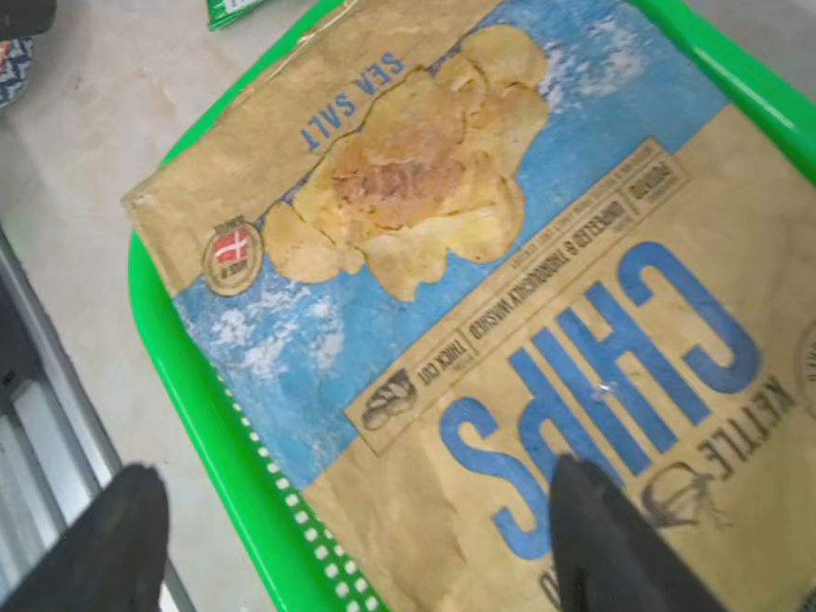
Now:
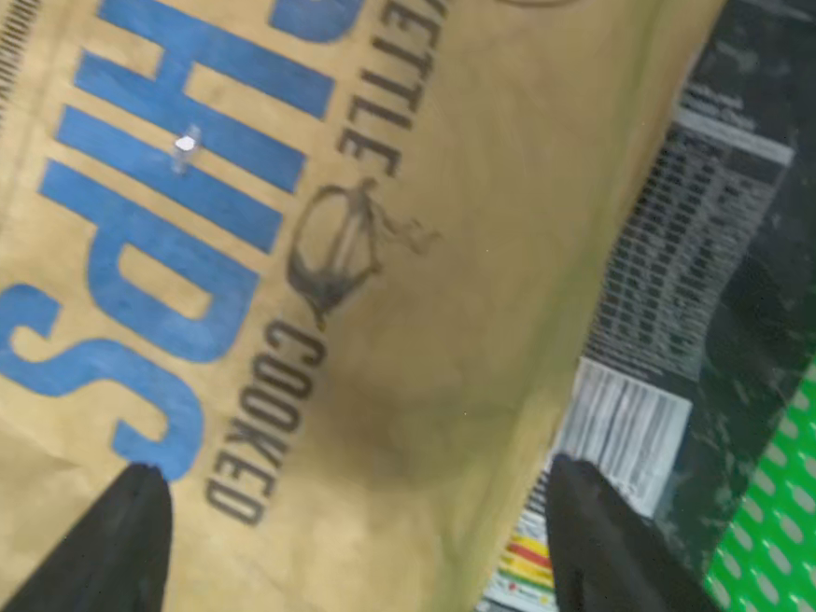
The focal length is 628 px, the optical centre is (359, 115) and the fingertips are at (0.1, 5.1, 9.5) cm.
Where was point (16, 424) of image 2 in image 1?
[436, 468]
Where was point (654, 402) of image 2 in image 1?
out of view
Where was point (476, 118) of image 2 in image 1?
[778, 474]
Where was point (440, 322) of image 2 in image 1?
[714, 561]
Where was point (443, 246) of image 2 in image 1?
[734, 533]
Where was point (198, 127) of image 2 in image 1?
[616, 383]
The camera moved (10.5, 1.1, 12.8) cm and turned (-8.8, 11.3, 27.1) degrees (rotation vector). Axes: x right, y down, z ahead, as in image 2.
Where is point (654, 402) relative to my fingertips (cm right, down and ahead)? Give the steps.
Same point in image 1: out of view, so can't triangulate
Estimated depth ≈ 15.2 cm
Right of the camera ≈ 7.1 cm
Down from the camera ≈ 6.5 cm
Offset = (right, down, depth) - fingertips = (7.1, 6.5, 15.2) - (0.1, 5.1, 9.5) = (7.0, 1.4, 5.7) cm
Is that point where the fingertips would close? no
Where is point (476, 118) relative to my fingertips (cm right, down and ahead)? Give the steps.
Same point in image 1: (778, 474)
Lens distortion: small
With the camera's turn undone = (778, 474) rotated by (8.8, -11.3, -27.1) degrees = (682, 164)
Parallax in x = 682 - 476 = 206 px
Pixels from centre = 682 - 359 = 323 px
Depth = (focal length × move right - pixels from centre × move ahead) / parallax = (628 × 10.5 - 323 × 12.8) / 206 = (6594 - 4134.4) / 206 = 2459.6 / 206 = 11.9 cm
Right of the camera = (x - centre x) × depth / focal length = (476 - 359) × 11.9 / 628 = 2.2 cm
Down from the camera = (y - centre y) × depth / focal length = (118 - 115) × 11.9 / 628 = 0.1 cm
Offset = (right, down, depth) - fingertips = (2.2, 0.1, 11.9) - (0.1, 5.1, 9.5) = (2.1, -5.0, 2.4) cm
Is that point where the fingertips would close? no
